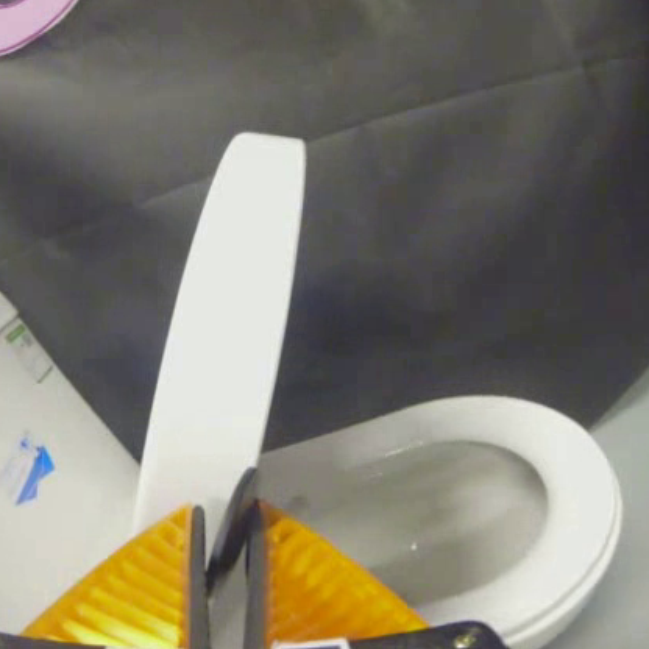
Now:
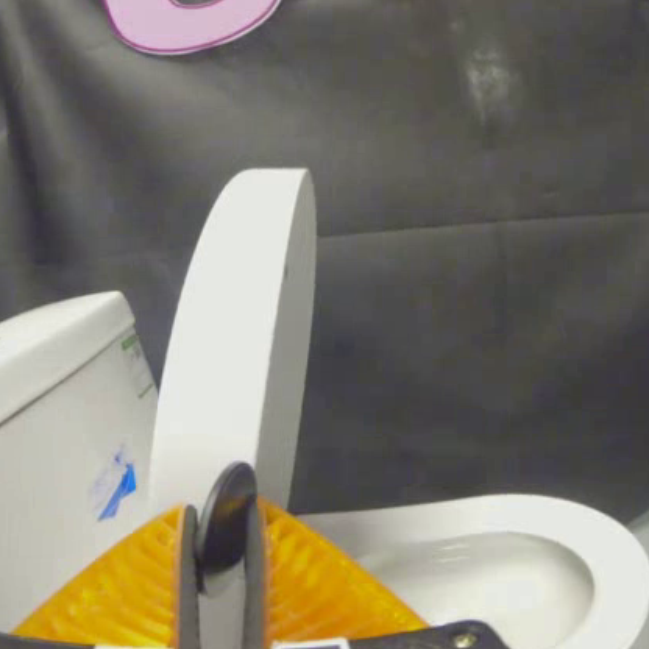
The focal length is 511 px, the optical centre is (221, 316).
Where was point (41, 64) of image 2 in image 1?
out of view
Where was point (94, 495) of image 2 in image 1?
[5, 481]
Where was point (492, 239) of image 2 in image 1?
[360, 149]
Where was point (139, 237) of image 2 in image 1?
[27, 232]
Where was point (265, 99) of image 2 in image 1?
[98, 70]
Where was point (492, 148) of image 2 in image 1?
[333, 60]
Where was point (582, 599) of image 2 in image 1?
[539, 514]
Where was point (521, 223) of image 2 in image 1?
[387, 126]
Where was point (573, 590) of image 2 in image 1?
[530, 502]
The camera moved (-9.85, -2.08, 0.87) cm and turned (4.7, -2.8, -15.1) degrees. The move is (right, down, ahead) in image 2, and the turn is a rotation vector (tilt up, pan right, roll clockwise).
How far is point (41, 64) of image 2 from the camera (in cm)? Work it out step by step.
Same point in image 1: out of view, so can't triangulate
Estimated depth: about 68.5 cm
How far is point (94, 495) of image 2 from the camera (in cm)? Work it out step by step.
Same point in image 1: (5, 481)
Lens distortion: too large to triangulate
Estimated depth: about 36.6 cm
